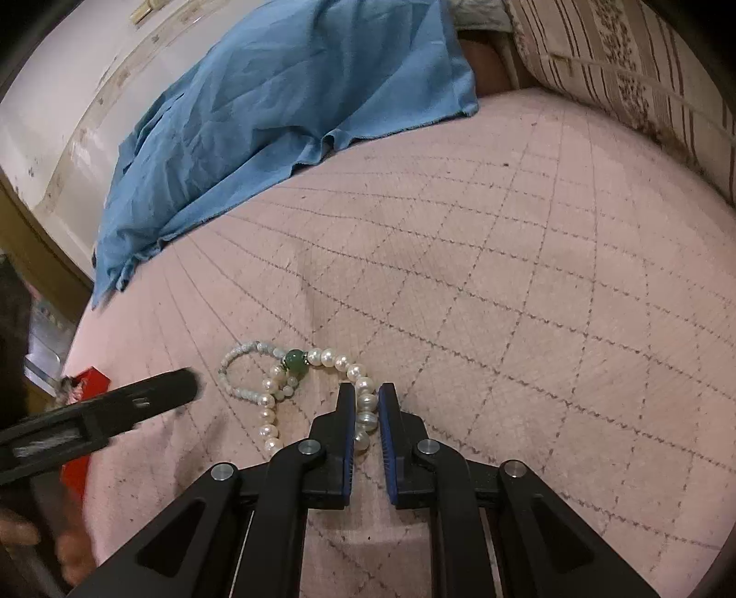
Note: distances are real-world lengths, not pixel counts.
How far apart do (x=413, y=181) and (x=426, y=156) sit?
52mm

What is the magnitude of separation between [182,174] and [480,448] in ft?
1.899

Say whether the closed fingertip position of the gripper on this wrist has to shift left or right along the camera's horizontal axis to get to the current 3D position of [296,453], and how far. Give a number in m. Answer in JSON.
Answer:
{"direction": "left", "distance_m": 0.021}

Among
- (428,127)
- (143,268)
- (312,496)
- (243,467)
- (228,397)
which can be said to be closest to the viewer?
(312,496)

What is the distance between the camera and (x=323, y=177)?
31.2cm

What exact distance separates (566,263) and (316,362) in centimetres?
14.9

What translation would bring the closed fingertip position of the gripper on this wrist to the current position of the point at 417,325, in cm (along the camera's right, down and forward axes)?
(2.6, -3.2, 1.3)

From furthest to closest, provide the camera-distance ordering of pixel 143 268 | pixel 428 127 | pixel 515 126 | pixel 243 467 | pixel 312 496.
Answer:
pixel 143 268 → pixel 428 127 → pixel 515 126 → pixel 243 467 → pixel 312 496

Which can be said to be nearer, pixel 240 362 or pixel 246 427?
pixel 246 427

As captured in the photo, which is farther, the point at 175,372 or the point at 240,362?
the point at 240,362

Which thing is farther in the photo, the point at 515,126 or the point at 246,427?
the point at 515,126

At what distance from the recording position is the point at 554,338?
106 mm

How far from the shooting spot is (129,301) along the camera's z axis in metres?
0.394

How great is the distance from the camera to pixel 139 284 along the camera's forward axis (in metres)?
0.420

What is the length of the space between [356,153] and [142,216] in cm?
47.4

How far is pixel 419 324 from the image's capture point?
14.2cm

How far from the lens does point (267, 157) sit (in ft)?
1.297

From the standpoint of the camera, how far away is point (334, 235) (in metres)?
0.221

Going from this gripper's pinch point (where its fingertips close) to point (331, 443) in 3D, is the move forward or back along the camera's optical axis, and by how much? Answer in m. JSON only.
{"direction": "back", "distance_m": 0.047}

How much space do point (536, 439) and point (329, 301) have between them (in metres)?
0.140

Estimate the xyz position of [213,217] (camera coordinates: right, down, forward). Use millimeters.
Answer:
(-256, -170, 414)

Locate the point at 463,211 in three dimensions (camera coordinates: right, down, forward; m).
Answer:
(0.070, -0.074, 0.178)

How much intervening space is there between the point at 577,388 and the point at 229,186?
52.0 centimetres

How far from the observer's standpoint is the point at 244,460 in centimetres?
13.4

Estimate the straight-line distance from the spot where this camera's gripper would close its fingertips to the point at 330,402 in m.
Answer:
0.019

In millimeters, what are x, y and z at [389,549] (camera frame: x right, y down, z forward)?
(10, 90, 82)

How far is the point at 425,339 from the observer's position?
135mm
